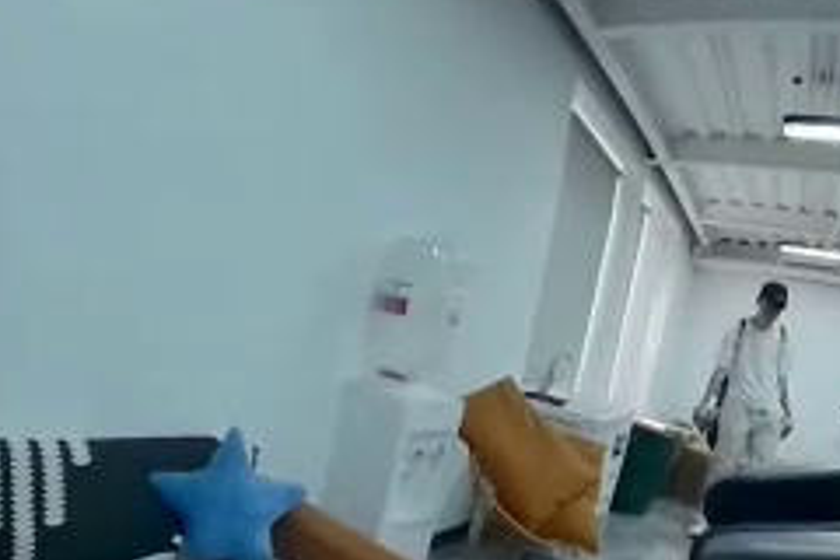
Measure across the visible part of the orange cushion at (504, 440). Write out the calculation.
Actual size ≈ 44.6 cm
Edges: (466, 397), (562, 504)
Apparent size = √((562 - 466)² + (504 - 397)²) = 144 px
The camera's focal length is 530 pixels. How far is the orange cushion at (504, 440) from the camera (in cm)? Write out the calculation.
Depth = focal length · actual size / apparent size = 530 · 44.6 / 144 = 164.2 cm
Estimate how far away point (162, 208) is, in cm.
112.0
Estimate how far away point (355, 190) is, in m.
1.520
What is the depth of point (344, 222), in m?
1.512
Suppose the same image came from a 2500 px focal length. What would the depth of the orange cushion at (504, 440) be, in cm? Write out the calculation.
Depth = focal length · actual size / apparent size = 2500 · 44.6 / 144 = 774.3 cm
